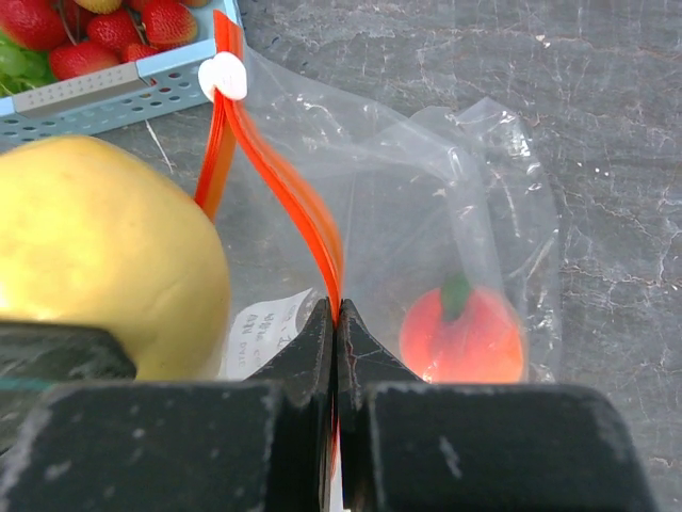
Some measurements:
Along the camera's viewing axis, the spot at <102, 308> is 0.086 meters out.
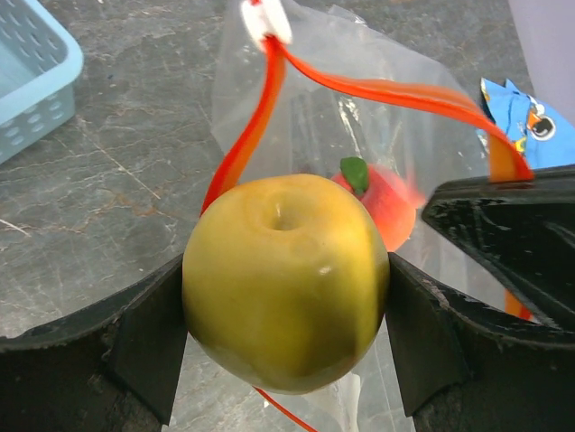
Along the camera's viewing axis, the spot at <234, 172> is 0.136 meters out.
